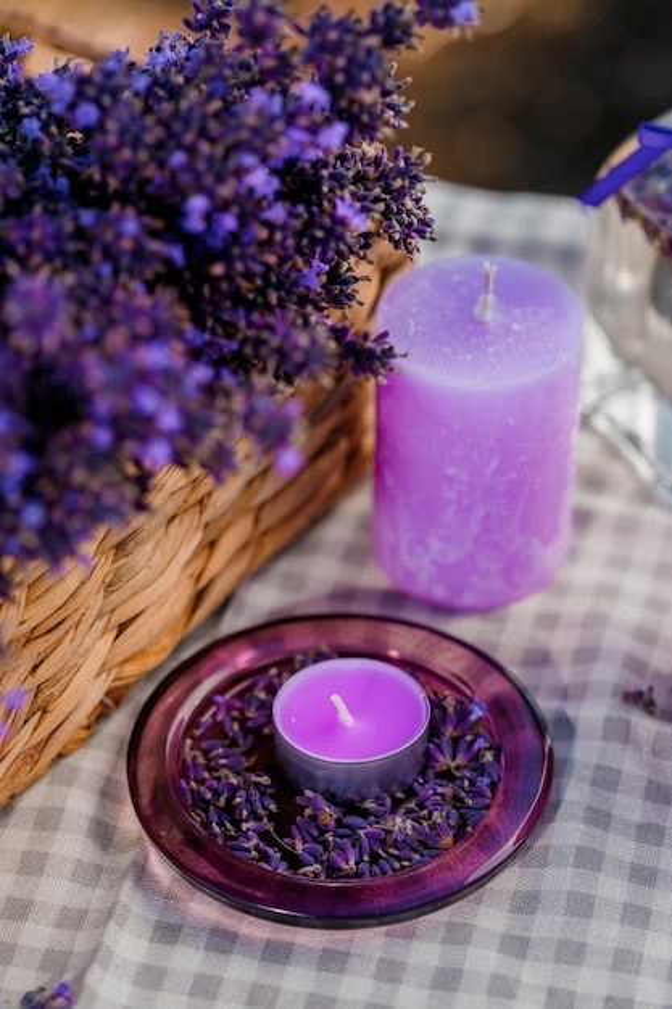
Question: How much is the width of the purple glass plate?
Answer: Around 4.2 inches.

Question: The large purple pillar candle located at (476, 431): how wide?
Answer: Around 2.1 inches.

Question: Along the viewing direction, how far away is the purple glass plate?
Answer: Around 20.5 inches.

